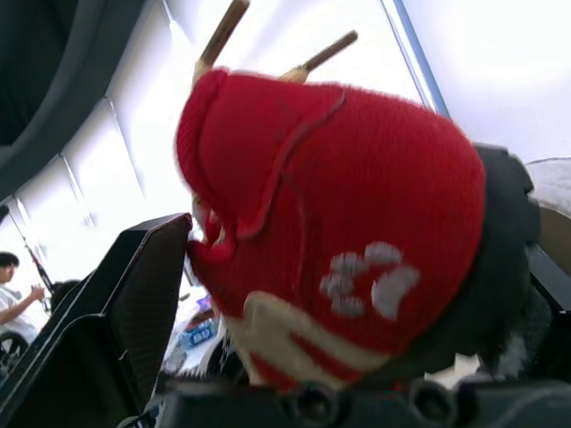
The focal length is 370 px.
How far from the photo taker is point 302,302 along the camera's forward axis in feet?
0.27

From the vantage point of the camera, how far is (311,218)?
0.240 ft

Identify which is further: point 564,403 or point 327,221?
point 327,221

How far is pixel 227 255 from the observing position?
92 mm

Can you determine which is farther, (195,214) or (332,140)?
(195,214)

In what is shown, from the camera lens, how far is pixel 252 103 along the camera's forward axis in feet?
0.26

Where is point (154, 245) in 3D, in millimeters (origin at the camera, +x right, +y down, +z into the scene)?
(-28, 7, 78)

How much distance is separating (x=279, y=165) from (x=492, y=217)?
1.66 inches

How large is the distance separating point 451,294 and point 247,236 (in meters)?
0.04

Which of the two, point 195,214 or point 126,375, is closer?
point 126,375

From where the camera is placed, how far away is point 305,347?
86mm

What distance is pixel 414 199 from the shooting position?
0.217ft

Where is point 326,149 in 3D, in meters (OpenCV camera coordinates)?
(0.008, -0.012, 0.069)

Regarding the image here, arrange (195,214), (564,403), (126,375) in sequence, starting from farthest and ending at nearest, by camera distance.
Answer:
(195,214) > (126,375) > (564,403)

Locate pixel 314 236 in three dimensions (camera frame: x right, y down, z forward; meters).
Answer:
(0.006, 0.004, 0.074)

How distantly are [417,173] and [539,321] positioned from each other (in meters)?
0.04

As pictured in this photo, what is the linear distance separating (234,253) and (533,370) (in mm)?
66

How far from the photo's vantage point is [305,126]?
7.2 cm

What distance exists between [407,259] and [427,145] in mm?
22

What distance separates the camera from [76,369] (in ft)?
0.20

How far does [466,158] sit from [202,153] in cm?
5.6

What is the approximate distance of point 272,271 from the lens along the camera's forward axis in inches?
3.28

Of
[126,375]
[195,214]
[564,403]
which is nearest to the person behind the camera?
[564,403]
